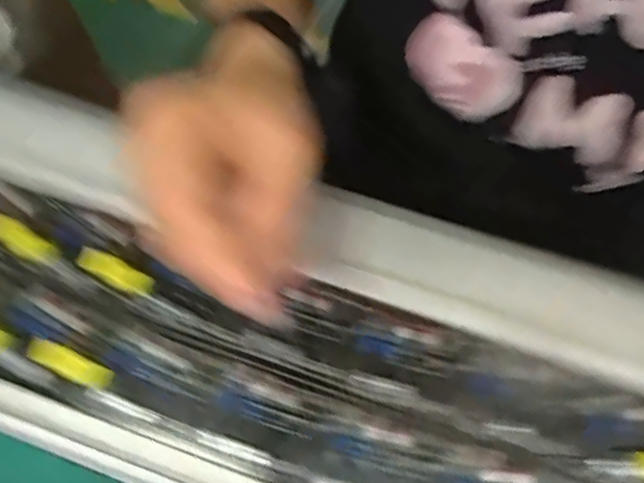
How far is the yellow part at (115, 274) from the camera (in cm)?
28.0
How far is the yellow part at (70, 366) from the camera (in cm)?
27.1
